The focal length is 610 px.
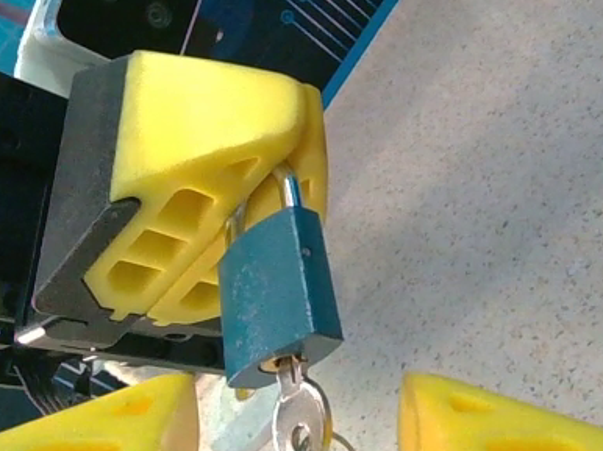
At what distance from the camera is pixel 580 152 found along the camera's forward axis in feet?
1.164

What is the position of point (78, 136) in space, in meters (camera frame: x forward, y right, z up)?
(0.134, -0.050, 0.020)

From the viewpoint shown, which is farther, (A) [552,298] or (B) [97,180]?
(A) [552,298]

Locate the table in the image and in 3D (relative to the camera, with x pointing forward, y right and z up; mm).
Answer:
(567, 31), at (429, 190, 138)

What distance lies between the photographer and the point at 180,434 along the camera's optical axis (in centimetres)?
8.5

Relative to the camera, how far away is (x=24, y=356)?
0.188 meters

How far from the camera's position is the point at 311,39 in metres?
0.802

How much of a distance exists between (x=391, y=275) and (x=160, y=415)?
0.371 metres

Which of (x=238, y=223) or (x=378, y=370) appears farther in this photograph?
(x=378, y=370)

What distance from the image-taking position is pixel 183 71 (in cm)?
12.2

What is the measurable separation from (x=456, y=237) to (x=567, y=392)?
0.460 feet

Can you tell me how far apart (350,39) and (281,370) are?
776mm

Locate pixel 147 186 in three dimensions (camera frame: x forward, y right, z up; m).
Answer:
(0.113, -0.029, 0.007)

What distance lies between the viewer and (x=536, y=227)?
0.351 m

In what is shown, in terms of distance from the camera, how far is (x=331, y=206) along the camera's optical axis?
22.70 inches

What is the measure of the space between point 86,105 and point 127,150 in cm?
2.9

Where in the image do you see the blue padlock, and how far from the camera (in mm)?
(278, 297), 102 mm

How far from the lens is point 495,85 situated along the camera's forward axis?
18.41 inches

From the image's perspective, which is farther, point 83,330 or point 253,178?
point 83,330
